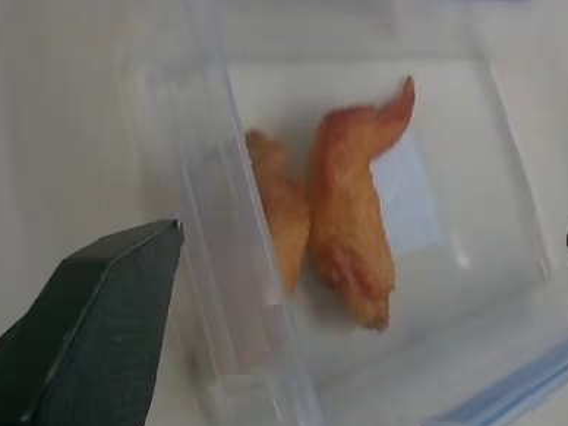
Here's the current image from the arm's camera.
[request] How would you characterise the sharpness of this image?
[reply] The image is somewhat soft and blurry.
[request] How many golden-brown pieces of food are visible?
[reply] Two pieces.
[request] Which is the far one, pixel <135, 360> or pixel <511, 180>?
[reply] It's pixel <511, 180>.
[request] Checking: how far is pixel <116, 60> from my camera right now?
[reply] About 16.7 cm from the camera.
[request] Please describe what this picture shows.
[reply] The picture shows golden-brown pieces of food resembling fried chicken wings inside a clear plastic container on a pale surface, with a dark gripper part visible at the lower left.
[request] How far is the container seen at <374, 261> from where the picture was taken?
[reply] 17.3 cm.
